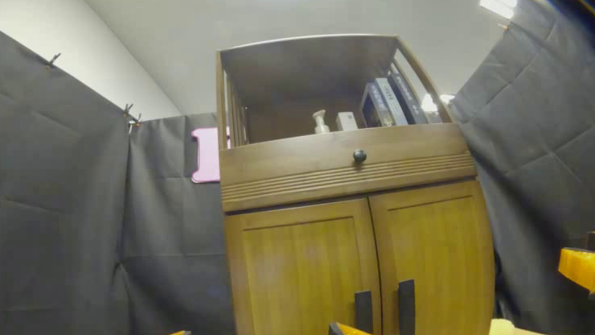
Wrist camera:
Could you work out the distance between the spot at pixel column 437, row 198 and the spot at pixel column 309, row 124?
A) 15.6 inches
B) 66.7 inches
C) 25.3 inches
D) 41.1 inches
C
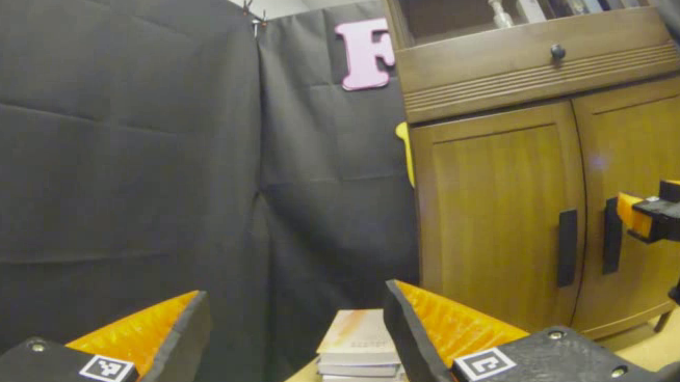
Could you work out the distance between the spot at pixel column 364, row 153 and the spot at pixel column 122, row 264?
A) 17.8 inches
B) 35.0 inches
B
